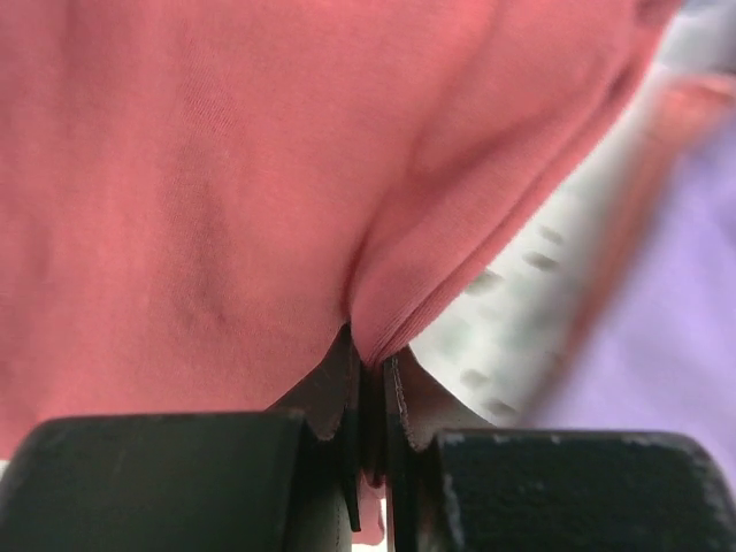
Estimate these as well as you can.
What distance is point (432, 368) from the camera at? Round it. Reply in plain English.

Point (432, 368) has a depth from the camera of 0.21 metres.

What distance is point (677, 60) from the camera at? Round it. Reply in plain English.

Point (677, 60) has a depth from the camera of 0.17 metres.

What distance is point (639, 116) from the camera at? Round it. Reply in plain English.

Point (639, 116) has a depth from the camera of 0.17 metres.

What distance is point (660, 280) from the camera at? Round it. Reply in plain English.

Point (660, 280) has a depth from the camera of 0.17 metres.

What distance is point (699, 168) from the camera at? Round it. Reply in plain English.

Point (699, 168) has a depth from the camera of 0.16 metres.

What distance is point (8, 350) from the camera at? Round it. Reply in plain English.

Point (8, 350) has a depth from the camera of 0.16 metres.

